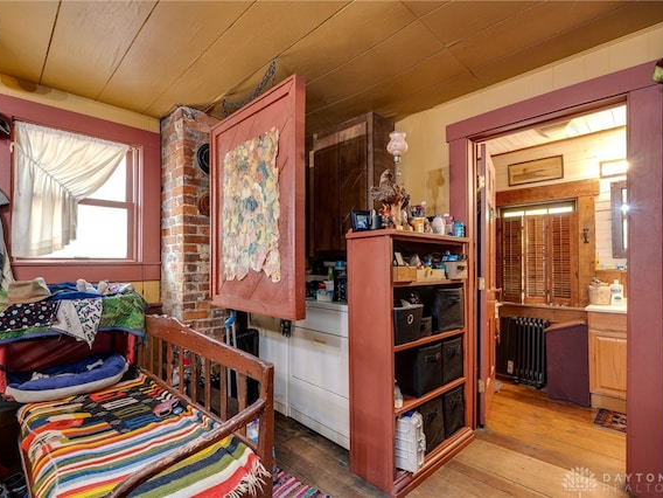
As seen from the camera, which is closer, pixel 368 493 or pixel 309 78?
pixel 368 493

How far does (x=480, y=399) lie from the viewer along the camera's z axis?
257 cm

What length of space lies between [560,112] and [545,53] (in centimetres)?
37

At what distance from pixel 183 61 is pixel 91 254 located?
1656mm

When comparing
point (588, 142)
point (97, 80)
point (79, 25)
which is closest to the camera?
point (79, 25)

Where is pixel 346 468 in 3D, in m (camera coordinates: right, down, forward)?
(0.09, 1.35, 2.05)

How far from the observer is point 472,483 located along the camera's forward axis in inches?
76.2

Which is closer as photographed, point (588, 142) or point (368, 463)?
point (368, 463)

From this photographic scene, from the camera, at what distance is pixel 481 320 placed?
2.58 meters

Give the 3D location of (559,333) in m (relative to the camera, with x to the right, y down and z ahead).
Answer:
(2.13, 0.80, 3.22)

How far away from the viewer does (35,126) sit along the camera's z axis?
2307mm

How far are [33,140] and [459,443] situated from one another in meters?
3.64

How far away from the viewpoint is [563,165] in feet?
11.6

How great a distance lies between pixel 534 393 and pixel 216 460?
3.20 m

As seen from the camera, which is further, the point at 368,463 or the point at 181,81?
the point at 181,81

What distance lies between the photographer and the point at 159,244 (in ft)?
9.46

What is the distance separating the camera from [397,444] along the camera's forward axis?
6.29 ft

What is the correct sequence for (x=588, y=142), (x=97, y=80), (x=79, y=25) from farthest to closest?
1. (x=588, y=142)
2. (x=97, y=80)
3. (x=79, y=25)

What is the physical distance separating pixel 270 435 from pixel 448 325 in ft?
4.58

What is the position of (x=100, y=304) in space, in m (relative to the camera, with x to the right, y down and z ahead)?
(-1.49, 0.36, 2.10)

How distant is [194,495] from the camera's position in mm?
1138

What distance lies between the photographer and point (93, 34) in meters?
1.79

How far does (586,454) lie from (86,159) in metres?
4.15
